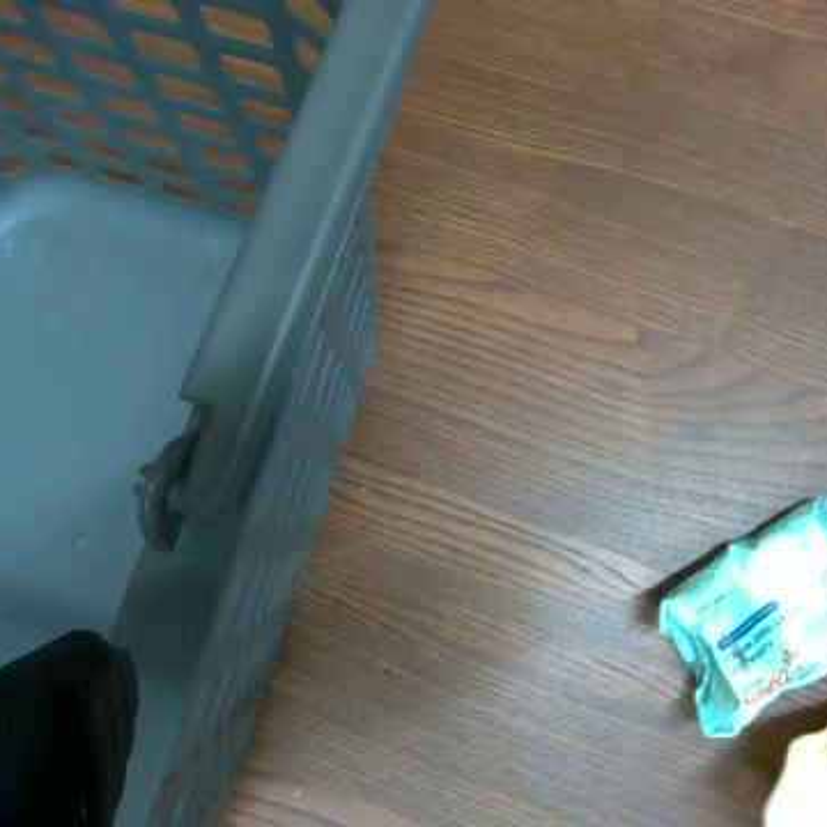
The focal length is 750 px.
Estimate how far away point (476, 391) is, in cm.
41.0
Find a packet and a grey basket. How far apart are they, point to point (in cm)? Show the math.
Packet: pixel (779, 607), depth ≈ 36.7 cm
Grey basket: pixel (12, 194), depth ≈ 39.7 cm
Offset in the image plane ≈ 45.2 cm
Depth offset = 39.7 − 36.7 = 3.0 cm
Straight-line distance = √(offset in the image plane² + depth offset²) = √(45.2² + 3.0²) = 45.3 cm
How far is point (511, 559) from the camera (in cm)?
39.5
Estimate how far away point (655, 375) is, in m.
0.412
